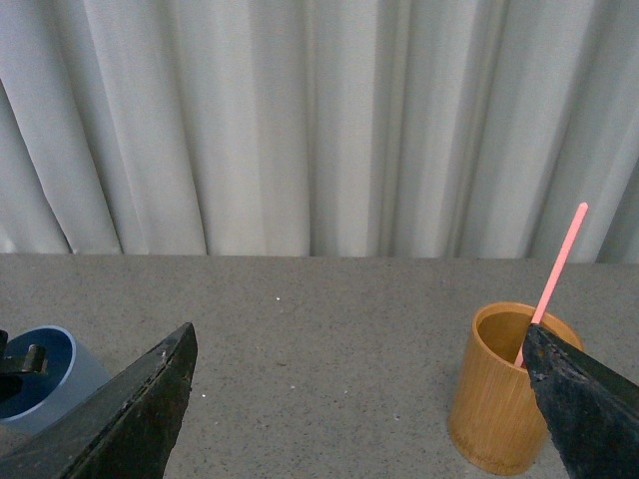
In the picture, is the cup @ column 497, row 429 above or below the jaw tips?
below
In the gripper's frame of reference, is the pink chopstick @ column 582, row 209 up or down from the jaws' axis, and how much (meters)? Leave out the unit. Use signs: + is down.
0.065
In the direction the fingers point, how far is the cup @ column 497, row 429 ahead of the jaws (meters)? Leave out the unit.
0.126
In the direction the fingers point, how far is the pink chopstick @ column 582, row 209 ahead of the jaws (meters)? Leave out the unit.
0.215
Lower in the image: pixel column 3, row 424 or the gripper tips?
pixel column 3, row 424
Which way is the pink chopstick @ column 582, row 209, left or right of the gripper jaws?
right
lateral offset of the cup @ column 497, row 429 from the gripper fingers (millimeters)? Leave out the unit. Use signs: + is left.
-136
